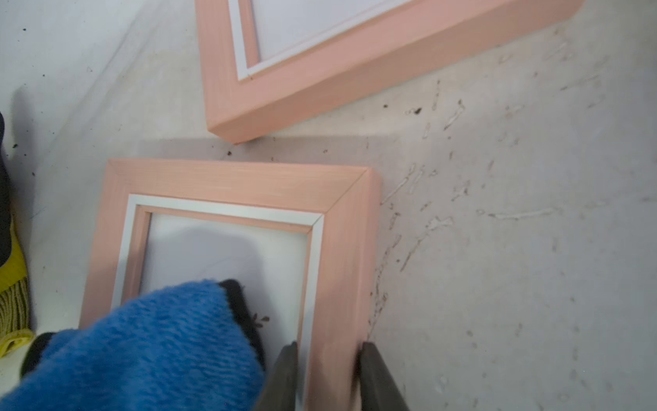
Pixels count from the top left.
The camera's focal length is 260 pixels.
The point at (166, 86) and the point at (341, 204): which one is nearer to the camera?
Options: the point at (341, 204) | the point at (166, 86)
the point at (341, 204)
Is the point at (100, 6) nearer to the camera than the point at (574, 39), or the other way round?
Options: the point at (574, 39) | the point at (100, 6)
the point at (574, 39)
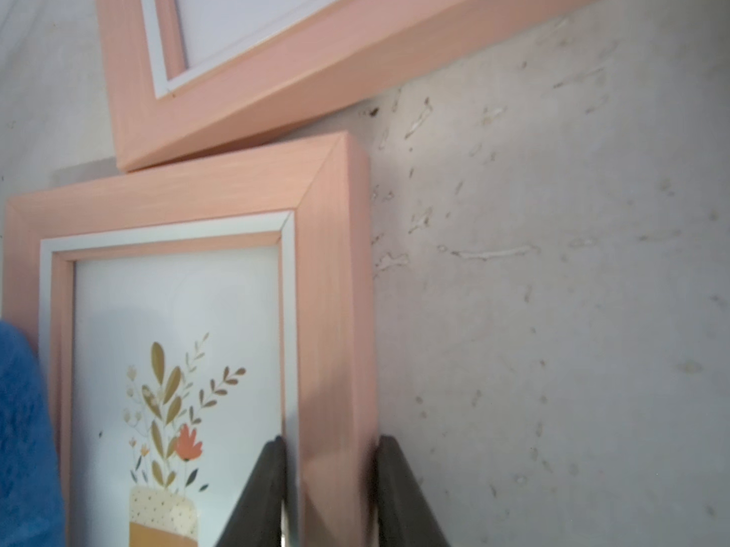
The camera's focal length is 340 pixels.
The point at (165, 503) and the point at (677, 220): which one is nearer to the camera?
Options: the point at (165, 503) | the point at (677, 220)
the point at (677, 220)
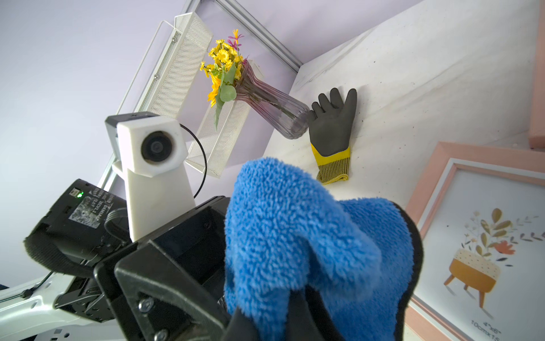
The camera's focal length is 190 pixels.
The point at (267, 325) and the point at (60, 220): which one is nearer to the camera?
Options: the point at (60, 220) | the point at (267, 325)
the point at (267, 325)
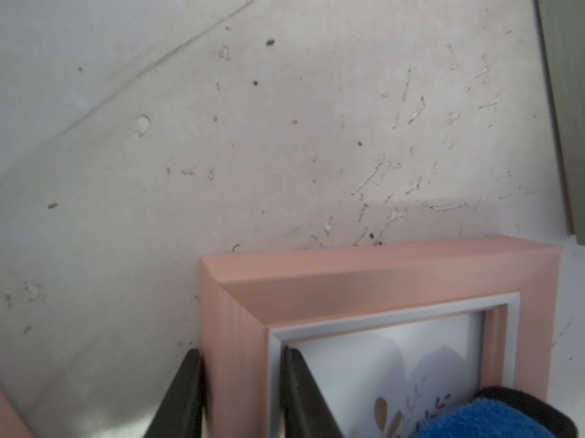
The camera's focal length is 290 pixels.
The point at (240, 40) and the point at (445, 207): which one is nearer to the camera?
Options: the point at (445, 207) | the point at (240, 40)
the point at (240, 40)
